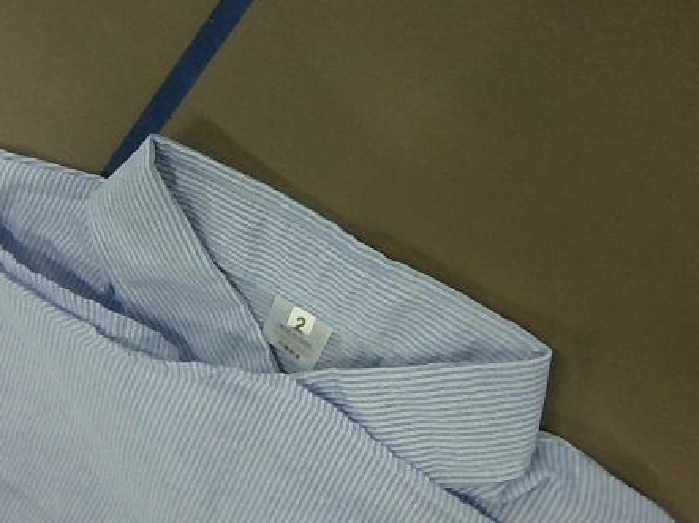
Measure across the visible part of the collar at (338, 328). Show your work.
Physical span: about 18.7 cm
Edge pixels: (89, 204), (538, 428)
Apparent span = sqrt((538 - 89)^2 + (428 - 204)^2) = 502 px
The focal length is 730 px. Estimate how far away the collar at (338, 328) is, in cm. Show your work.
Distance = focal length * physical span / apparent span = 730 * 18.7 / 502 = 27.2 cm
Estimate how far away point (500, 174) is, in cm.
24.8
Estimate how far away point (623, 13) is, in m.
0.225
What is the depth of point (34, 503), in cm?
33.5
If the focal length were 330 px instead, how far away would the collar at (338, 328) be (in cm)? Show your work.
Distance = focal length * physical span / apparent span = 330 * 18.7 / 502 = 12.3 cm
